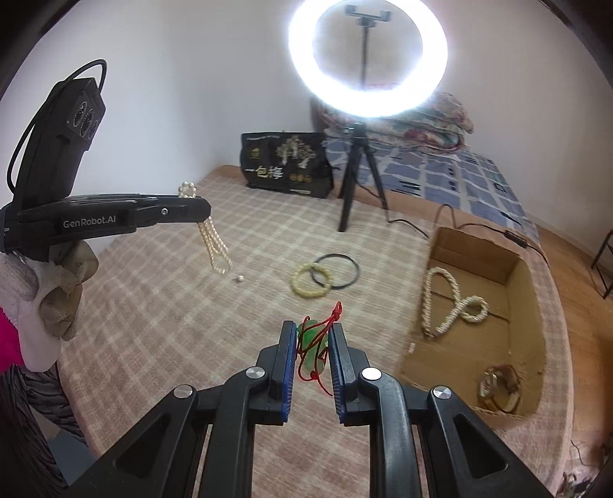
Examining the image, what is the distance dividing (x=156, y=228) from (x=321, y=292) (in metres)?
0.421

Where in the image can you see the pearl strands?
(215,245)

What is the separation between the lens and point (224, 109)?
0.619 meters

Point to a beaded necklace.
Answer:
(452, 307)

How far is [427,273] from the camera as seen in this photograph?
0.318 metres

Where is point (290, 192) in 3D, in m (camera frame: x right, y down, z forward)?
(-0.044, -0.177, 0.552)

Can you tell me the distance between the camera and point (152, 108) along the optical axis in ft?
1.349

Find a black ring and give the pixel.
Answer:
(337,270)

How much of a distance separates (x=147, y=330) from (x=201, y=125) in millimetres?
614

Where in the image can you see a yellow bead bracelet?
(308,284)

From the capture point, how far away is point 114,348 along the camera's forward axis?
0.246 meters

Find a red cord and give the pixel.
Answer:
(316, 347)

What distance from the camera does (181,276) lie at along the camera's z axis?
0.354m

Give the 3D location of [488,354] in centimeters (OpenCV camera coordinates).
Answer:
(22.7, 11.1, 21.8)

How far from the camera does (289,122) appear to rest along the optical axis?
0.933 metres

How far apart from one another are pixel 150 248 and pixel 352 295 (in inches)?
16.11

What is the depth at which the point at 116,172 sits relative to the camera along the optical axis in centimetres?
40.4

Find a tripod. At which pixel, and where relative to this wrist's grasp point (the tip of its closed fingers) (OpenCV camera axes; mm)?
(354, 169), offset (83, -212, 267)

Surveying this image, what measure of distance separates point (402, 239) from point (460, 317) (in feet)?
0.602

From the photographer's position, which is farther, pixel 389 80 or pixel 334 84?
pixel 389 80

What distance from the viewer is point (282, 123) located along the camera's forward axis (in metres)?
0.901

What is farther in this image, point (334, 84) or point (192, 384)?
point (334, 84)

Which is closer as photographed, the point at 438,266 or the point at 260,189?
the point at 438,266
